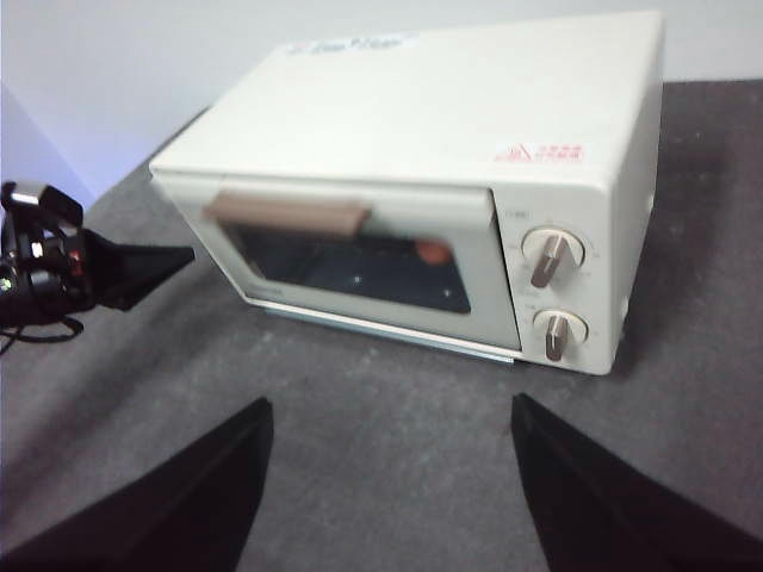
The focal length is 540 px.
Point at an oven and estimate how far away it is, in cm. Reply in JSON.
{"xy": [419, 180], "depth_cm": 32.5}
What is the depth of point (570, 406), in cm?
41.8
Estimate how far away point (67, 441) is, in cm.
53.2
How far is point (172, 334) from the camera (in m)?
0.602
